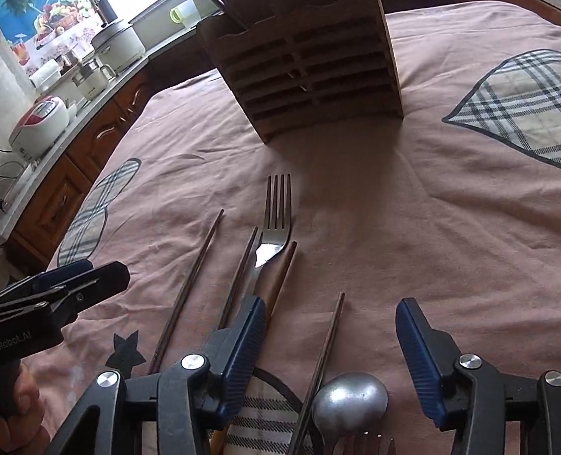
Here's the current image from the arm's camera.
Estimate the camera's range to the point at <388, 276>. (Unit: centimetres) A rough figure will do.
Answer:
Maybe 16 centimetres.
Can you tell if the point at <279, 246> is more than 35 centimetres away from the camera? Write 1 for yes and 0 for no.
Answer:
0
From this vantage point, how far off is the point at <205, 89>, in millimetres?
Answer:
About 500 millimetres from the camera.
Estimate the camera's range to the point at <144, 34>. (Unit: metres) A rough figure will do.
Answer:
It's about 1.71 metres away.
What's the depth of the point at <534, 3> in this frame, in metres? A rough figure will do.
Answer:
0.29 metres from the camera.
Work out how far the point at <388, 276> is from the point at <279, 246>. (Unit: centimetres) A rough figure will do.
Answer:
Roughly 8 centimetres in a straight line.
